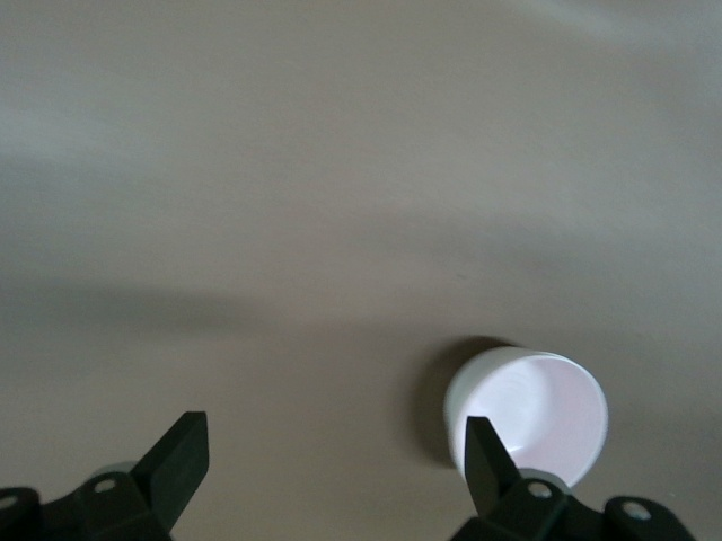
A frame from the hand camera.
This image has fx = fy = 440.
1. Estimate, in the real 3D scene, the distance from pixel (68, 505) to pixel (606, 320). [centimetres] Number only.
37.5
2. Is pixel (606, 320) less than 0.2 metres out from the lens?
no
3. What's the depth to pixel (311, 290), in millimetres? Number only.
318
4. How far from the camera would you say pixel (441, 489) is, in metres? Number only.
0.363
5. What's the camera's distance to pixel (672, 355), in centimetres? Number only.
37.8
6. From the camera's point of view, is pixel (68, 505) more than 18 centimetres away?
no
